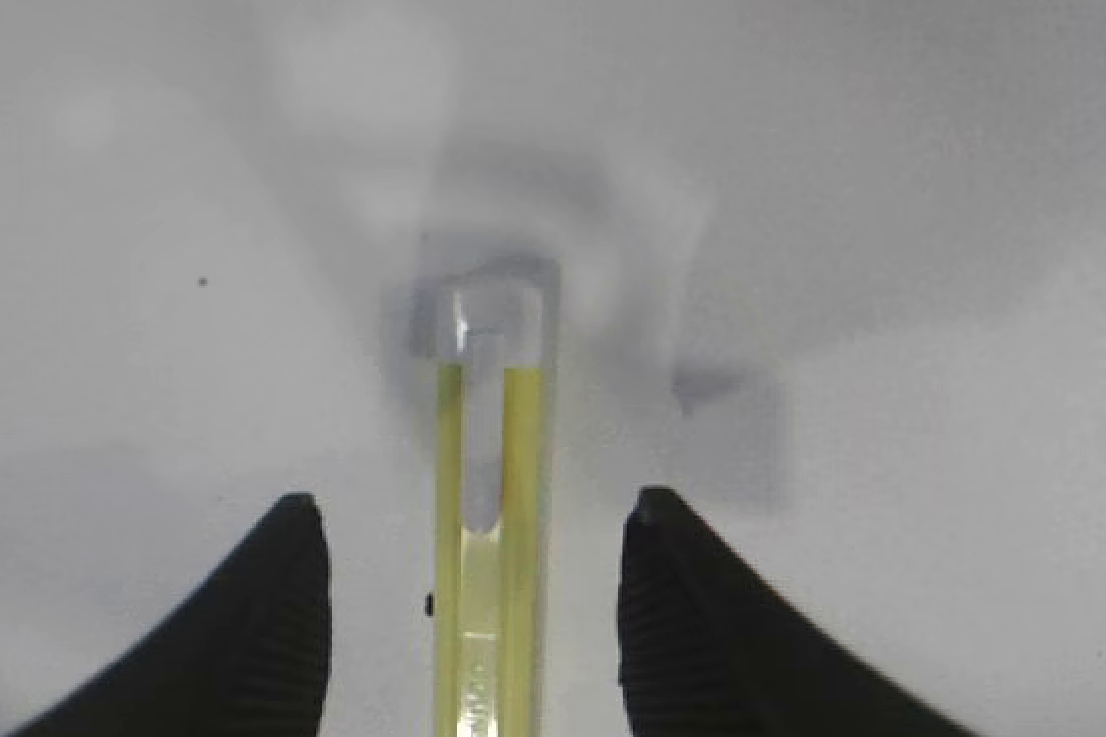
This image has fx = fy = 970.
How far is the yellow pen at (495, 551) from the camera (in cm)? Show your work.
True size: about 1.6 cm
Endpoints: (437, 551), (539, 552)
Size in pixels = sqrt((539 - 437)^2 + (552 - 551)^2) = 102 px
Distance from the camera = focal length * true size / size in pixels = 970 * 1.6 / 102 = 15.2 cm
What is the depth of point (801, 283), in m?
0.14
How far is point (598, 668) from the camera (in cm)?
15.5
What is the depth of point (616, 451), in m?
0.15
